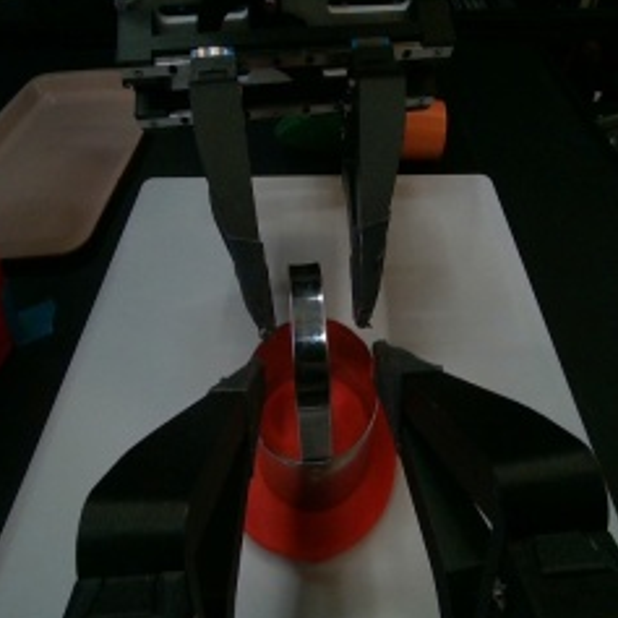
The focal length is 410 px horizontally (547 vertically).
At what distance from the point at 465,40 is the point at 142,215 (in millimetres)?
366

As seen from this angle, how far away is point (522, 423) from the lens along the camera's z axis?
8.4 cm

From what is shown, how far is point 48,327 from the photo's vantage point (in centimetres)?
23.5

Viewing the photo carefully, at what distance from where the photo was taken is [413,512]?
17.1 centimetres

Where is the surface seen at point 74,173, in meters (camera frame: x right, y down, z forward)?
(-0.185, -0.080, 0.318)

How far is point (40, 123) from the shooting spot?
36.3 cm

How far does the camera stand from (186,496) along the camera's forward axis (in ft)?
0.24

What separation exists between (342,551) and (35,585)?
123 mm

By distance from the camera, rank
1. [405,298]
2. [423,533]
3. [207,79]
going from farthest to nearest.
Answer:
[405,298] → [207,79] → [423,533]

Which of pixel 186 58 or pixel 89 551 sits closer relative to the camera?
pixel 89 551

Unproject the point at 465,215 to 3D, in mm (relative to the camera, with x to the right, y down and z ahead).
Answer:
(106, -48, 275)

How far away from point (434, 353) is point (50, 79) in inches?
16.19

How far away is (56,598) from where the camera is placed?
15.9 cm

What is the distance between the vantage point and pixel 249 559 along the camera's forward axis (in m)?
0.16

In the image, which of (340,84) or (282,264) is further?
(282,264)

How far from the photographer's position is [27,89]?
0.38 meters

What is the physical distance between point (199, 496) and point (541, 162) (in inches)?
12.86
